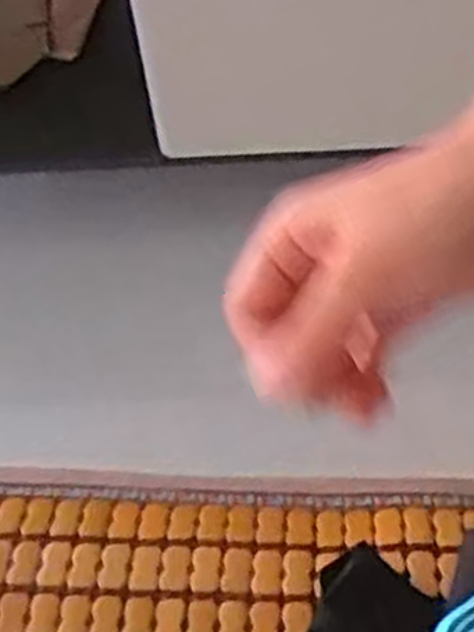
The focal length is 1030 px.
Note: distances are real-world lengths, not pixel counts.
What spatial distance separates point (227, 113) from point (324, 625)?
0.543 meters

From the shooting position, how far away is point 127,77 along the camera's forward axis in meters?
1.306

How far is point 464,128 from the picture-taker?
31.2cm

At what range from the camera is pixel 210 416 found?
2.019 m

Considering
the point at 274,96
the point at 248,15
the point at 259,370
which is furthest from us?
the point at 274,96

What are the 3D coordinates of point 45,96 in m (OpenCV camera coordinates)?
(-0.240, -0.276, 1.279)

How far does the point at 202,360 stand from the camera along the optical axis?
192.8 cm

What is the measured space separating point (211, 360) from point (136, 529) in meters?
1.296

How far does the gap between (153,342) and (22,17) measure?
0.783 m

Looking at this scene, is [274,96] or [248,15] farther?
[274,96]

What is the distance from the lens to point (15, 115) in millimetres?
1280

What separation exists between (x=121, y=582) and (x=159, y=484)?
0.074 meters

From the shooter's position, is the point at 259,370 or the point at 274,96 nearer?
the point at 259,370

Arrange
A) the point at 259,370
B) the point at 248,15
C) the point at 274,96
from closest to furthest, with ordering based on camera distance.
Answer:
1. the point at 259,370
2. the point at 248,15
3. the point at 274,96

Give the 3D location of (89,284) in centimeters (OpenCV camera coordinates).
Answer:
(-24.1, -5.4, 169.5)

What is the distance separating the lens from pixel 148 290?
174.8 centimetres

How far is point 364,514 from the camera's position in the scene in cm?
64.3

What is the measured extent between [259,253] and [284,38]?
2.007 ft

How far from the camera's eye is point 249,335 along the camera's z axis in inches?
13.25

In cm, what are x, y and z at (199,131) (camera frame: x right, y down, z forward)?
(-3.7, -18.3, 100.5)

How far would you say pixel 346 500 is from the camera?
0.655m

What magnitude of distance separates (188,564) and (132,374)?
4.221 ft
